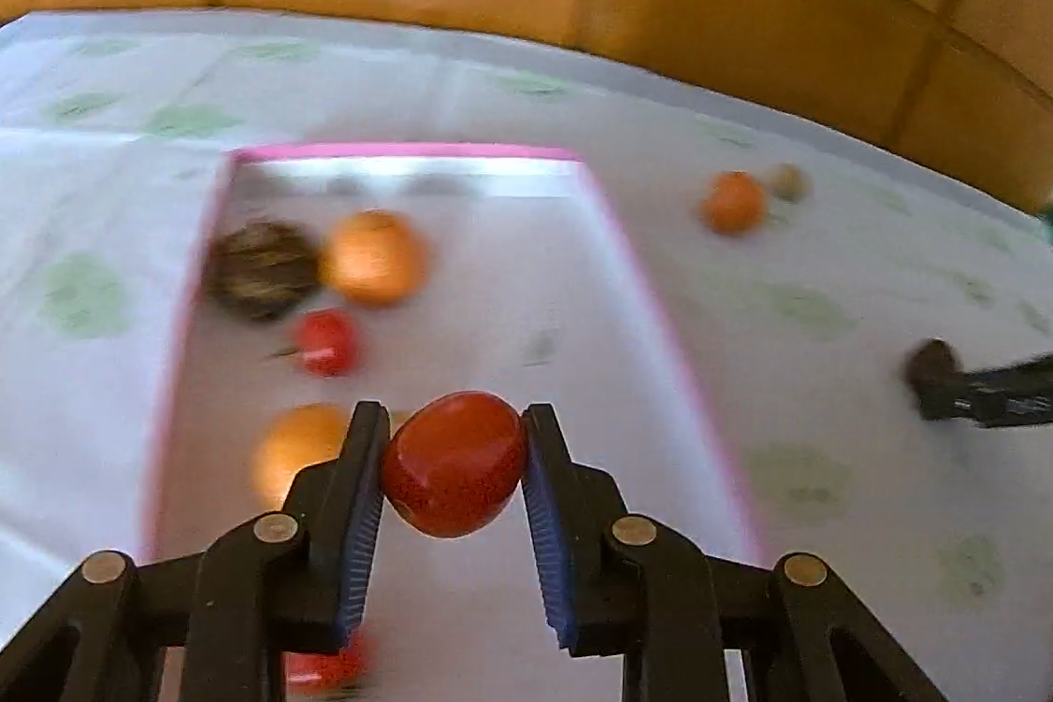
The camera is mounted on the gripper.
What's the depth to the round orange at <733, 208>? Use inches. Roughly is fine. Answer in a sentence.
Measured from the camera, the round orange at <733, 208> is 12 in away.
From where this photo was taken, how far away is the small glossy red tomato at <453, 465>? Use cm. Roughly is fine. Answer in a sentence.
The small glossy red tomato at <453, 465> is at a depth of 10 cm.
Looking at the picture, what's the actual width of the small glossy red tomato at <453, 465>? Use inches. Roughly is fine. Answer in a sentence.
A grasp on the small glossy red tomato at <453, 465> requires a jaw opening of about 1 in.
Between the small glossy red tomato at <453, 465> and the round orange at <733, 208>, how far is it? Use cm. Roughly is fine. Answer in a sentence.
The straight-line distance between the round orange at <733, 208> and the small glossy red tomato at <453, 465> is 28 cm.
